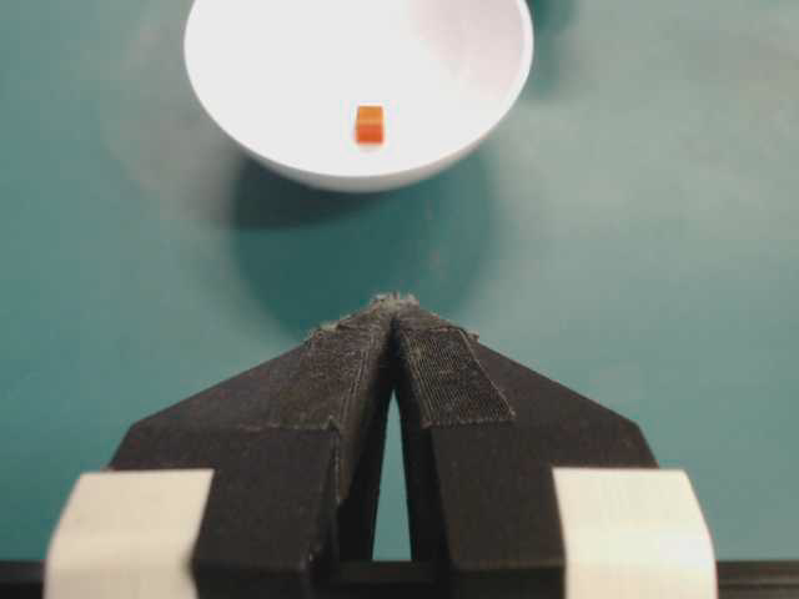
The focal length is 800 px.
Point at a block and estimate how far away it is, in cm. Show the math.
Position in the image: (371, 122)
Opposite edges: (369, 105), (369, 145)
Size in pixels = 145 - 105 = 40 px
True size ≈ 1.9 cm
Depth = focal length · true size / size in pixels = 800 · 1.9 / 40 = 38.0 cm
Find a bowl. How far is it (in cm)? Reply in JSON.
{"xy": [251, 112], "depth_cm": 36.7}
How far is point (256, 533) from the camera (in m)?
0.068
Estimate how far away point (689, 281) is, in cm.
36.0
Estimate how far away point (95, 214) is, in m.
0.379
